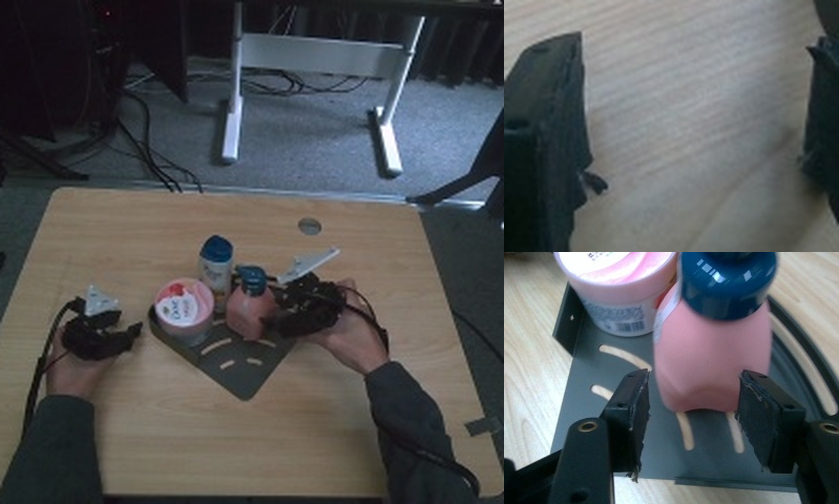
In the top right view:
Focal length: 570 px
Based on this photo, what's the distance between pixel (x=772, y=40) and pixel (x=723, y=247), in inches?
Around 1.8 inches

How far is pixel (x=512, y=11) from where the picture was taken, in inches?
Around 4.8 inches

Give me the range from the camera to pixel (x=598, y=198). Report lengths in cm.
Around 10.6 centimeters

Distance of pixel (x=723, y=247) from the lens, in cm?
Around 10.4 centimeters

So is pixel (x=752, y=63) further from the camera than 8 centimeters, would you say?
Yep

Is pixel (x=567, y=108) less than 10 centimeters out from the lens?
Yep

